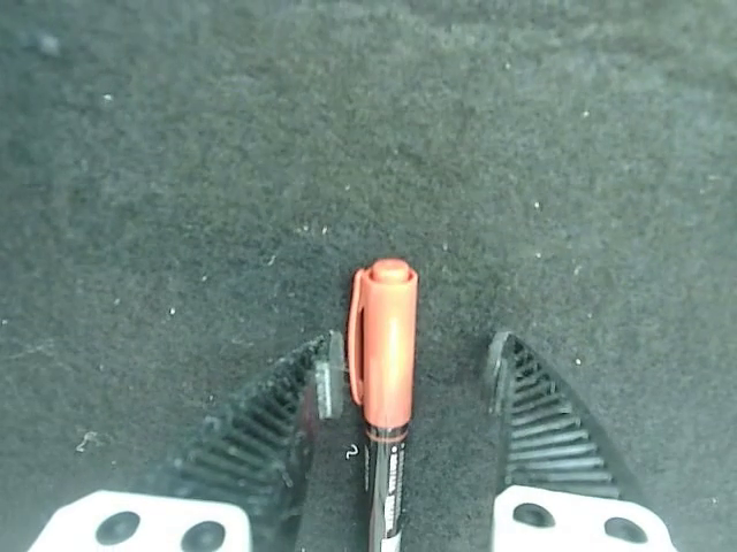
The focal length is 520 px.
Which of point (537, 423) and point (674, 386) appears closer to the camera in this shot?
point (537, 423)

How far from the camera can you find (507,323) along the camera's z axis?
13.1 cm

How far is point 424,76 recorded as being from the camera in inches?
4.22

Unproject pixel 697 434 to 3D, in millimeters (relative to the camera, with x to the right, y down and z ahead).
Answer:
(89, 44, 146)

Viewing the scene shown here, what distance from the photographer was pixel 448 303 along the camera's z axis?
0.423ft

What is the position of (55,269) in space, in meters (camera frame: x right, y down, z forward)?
(-0.076, -0.002, 0.122)

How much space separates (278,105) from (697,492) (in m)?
0.163

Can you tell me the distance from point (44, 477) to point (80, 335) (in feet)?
0.173

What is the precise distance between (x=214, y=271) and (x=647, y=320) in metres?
0.107

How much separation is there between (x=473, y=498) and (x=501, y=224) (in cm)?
8.6

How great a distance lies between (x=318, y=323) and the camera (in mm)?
129

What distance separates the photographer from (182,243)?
0.121 meters

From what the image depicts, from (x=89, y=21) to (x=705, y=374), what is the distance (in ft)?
0.541

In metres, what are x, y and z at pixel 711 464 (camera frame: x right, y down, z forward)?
(0.097, 0.055, 0.152)

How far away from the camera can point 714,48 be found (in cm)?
10.3

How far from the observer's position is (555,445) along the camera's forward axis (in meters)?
0.091

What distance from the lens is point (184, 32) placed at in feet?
0.338

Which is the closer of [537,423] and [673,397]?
[537,423]

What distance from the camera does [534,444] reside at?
3.61 inches

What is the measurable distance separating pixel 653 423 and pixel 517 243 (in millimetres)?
70
